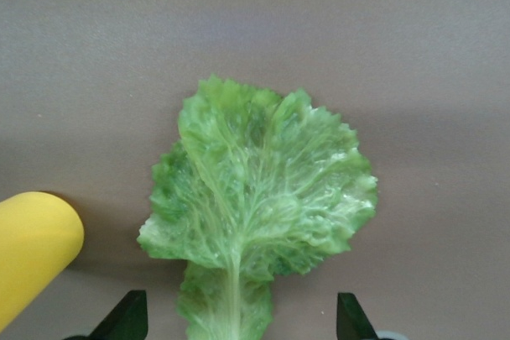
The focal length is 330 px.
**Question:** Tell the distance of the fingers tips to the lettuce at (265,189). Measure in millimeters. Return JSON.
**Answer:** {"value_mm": 57}

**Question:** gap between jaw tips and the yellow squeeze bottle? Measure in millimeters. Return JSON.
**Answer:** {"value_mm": 104}

